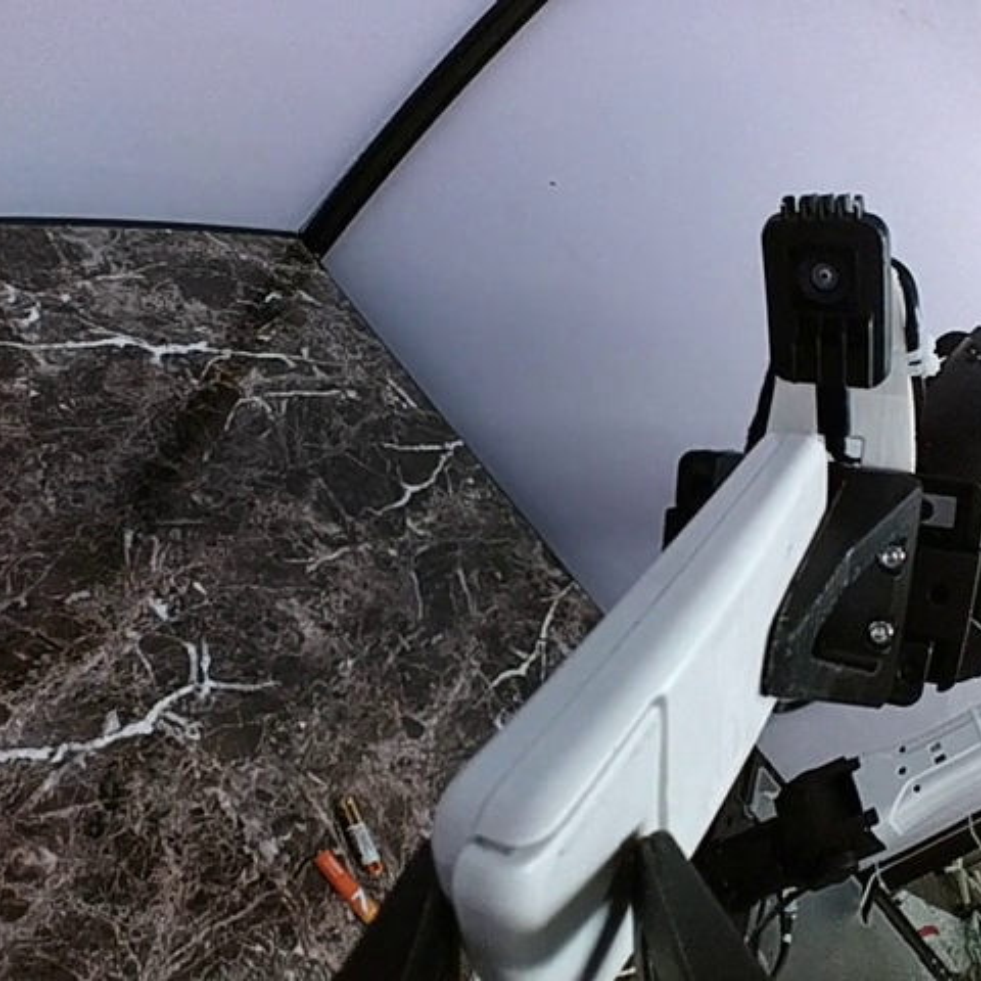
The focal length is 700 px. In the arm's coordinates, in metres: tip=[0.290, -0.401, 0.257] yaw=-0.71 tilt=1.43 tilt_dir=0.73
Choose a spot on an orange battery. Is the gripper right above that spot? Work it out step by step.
Orange battery: pixel (336, 873)
Going straight down, the gripper lands at: (547, 864)
Error right in the picture ≈ 0.078 m (as if seen from straight overhead; perspective puts the point's pixel left of the landing spot)
Error up in the picture ≈ 0.096 m
Picture right, in the arm's axes = (cos(yaw), sin(yaw)) = (cos(-0.71), sin(-0.71)) = (0.758, -0.652)
Picture up, in the arm's axes = (-sin(yaw), cos(yaw)) = (0.652, 0.758)
Move = error right · picture right + error up · picture up = 0.078 · (0.758, -0.652) + 0.096 · (0.652, 0.758) = (0.122, 0.022) m
Target = tip + move = (0.290, -0.401) + (0.122, 0.022) = (0.412, -0.379) m
Distance to move = √(0.122² + 0.022²) = 0.124 m
Lined up (within 0.02 m)? 0.124 ≥ 0.02, so no
